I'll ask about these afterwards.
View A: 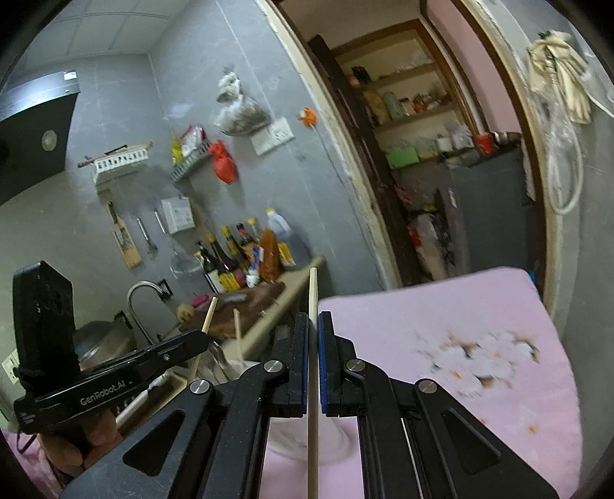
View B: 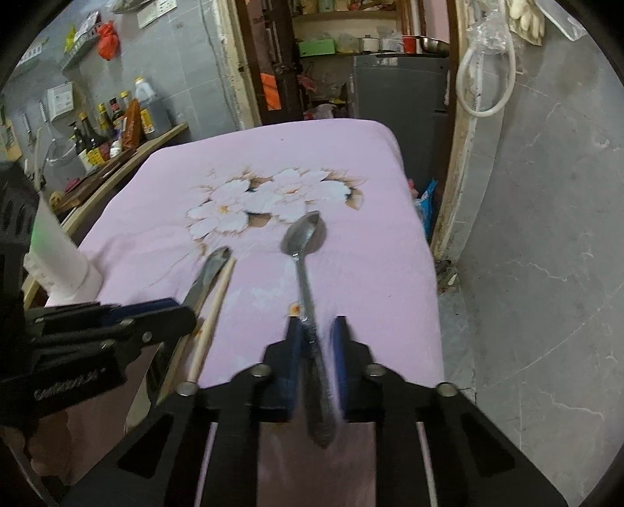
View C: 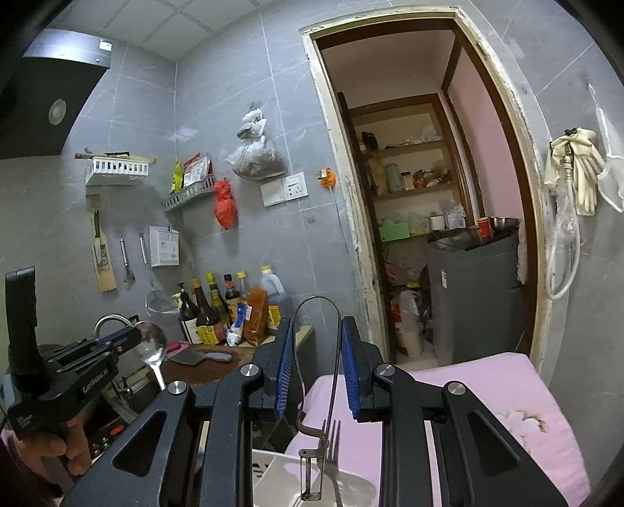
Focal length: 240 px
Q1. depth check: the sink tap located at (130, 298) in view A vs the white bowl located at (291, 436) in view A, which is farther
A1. The sink tap.

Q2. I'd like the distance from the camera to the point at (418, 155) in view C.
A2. Roughly 71.5 inches.

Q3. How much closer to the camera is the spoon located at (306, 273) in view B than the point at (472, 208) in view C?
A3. 56.2 inches.

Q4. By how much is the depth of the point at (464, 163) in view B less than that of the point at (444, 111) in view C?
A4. 34.1 inches.

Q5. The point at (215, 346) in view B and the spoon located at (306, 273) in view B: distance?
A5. Roughly 2.9 inches.

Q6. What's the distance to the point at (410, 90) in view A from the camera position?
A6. Roughly 58.0 inches.

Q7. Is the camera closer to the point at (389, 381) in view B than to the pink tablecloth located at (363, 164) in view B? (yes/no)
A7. Yes.

